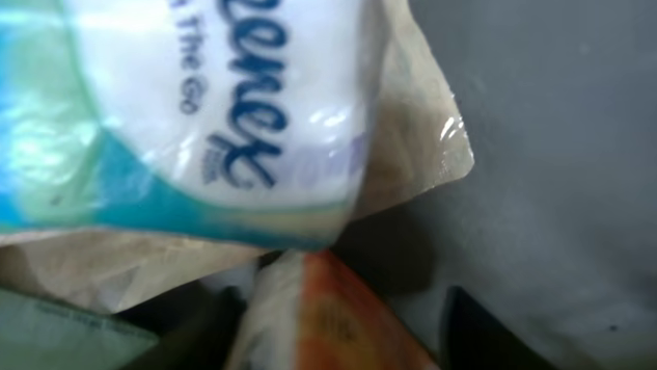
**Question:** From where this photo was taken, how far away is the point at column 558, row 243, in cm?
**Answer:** Around 10.4 cm.

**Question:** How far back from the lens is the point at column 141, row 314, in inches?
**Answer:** Around 4.1 in.

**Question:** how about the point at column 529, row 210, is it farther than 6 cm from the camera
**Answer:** Yes.

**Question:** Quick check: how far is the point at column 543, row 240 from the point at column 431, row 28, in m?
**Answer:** Around 0.073 m.

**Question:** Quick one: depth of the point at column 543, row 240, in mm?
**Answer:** Around 104 mm.

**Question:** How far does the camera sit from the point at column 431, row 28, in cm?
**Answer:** Around 8.5 cm.

